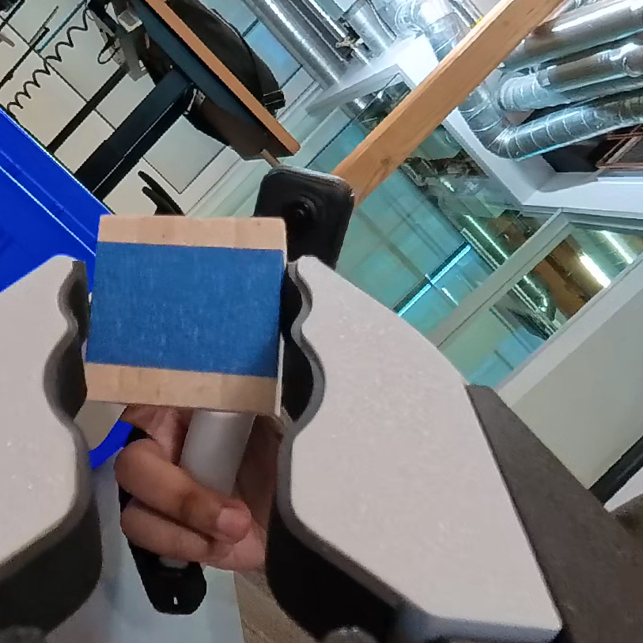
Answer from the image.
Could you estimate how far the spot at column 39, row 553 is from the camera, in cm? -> ~6.4cm
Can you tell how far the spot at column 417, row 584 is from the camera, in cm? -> ~7.0cm
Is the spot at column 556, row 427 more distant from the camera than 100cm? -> yes
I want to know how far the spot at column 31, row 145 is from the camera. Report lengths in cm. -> ~48.3cm
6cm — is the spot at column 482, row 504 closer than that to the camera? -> no
